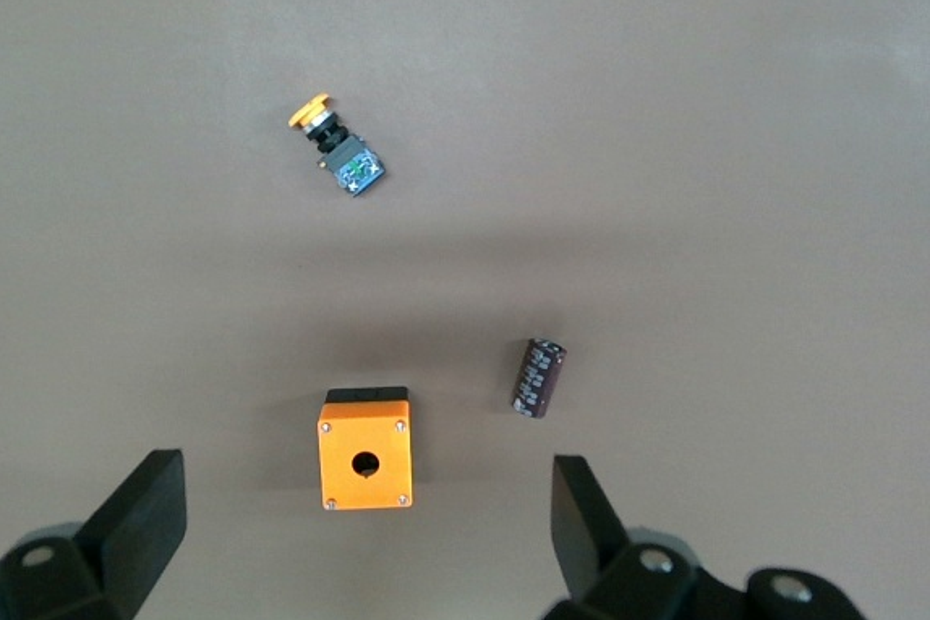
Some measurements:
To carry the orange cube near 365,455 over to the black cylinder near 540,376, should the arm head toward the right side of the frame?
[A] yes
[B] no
A
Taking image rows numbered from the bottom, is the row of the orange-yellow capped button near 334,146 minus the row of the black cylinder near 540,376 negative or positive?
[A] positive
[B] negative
A
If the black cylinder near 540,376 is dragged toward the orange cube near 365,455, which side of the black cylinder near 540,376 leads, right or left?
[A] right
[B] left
B
